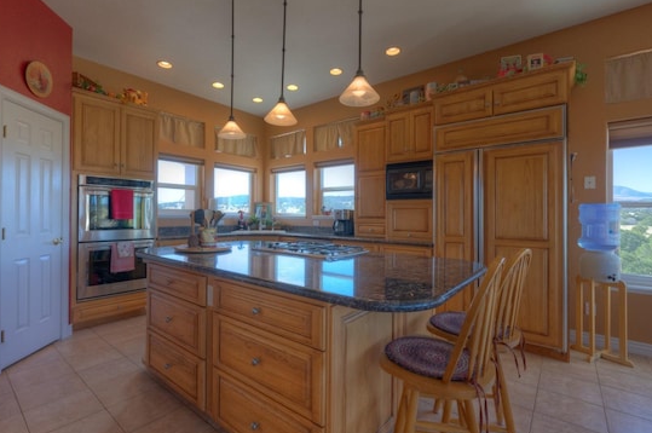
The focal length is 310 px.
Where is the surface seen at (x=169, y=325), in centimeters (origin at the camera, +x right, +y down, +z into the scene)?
(-99, 69, 190)

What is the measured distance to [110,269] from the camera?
10.4ft

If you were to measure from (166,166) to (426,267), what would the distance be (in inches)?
160

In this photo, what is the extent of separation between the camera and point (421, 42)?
10.6 feet

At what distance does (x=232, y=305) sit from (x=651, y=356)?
11.4ft

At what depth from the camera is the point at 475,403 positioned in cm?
203

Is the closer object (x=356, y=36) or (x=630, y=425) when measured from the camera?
(x=630, y=425)

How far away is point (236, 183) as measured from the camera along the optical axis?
5319 mm

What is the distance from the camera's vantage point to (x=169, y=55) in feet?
11.0

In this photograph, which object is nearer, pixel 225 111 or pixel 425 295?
pixel 425 295

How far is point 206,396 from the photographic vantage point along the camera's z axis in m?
1.66

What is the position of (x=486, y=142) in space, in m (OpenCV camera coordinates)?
(1.50, -0.70, 2.96)

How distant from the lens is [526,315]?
280cm

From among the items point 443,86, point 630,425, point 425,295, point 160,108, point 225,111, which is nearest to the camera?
point 425,295

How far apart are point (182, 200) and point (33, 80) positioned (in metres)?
2.31

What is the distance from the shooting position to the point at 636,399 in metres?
2.08

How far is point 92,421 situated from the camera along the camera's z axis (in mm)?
1685

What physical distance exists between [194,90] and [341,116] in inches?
86.6

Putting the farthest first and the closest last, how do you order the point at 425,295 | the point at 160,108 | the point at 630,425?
the point at 160,108 > the point at 630,425 > the point at 425,295

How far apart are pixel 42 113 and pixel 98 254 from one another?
1.41m

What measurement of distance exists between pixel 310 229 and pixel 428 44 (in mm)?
3021

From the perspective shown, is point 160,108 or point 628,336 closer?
point 628,336

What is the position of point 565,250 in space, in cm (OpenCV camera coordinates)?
(200, 29, 269)
